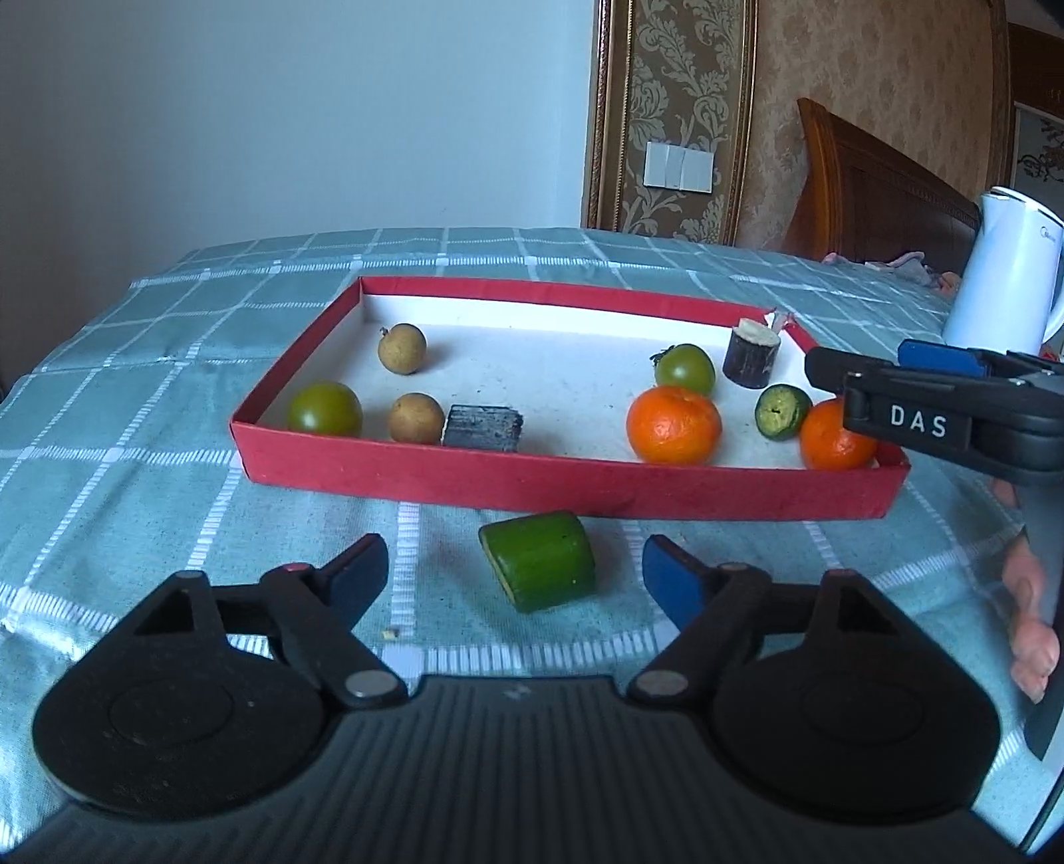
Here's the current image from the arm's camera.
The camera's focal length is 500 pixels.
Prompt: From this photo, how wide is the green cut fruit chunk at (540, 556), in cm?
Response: about 3.1 centimetres

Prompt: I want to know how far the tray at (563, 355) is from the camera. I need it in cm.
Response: about 31.7 centimetres

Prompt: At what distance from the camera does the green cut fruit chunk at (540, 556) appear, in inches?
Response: about 5.9 inches

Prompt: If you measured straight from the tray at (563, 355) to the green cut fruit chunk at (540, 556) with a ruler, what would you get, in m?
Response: about 0.189 metres

